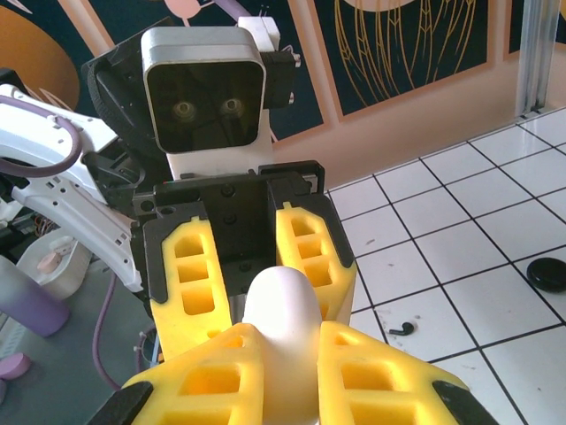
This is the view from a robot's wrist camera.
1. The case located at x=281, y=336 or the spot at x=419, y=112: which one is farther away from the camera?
the spot at x=419, y=112
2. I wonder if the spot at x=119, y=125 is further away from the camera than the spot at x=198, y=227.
yes
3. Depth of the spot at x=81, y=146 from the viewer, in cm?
approximately 29.5 cm
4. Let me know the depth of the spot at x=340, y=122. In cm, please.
approximately 74.2 cm
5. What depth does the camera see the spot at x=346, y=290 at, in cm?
approximately 12.9 cm
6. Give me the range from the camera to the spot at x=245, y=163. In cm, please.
approximately 17.0 cm
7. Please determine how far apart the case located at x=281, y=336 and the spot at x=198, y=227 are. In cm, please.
approximately 6.8 cm
